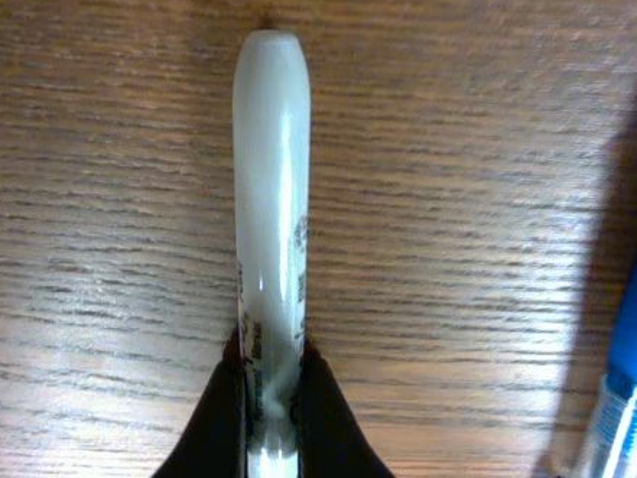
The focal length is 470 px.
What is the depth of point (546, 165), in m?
0.074
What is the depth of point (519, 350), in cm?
9.1
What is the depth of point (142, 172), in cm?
7.6
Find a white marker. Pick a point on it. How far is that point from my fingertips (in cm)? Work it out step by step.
Where the fingertips would meet: pixel (275, 385), depth: about 9.5 cm
White marker: pixel (270, 75), depth: about 6.2 cm
Ahead = object depth - fingertip depth = 6.2 - 9.5 = -3.3 cm
Right of the fingertips: about 0.0 cm
Down from the fingertips: about -5.3 cm
Straight-line distance = sqrt(ahead^2 + right^2 + down^2) = sqrt((-3.3)^2 + 0.0^2 + (-5.3)^2) = 6.2 cm
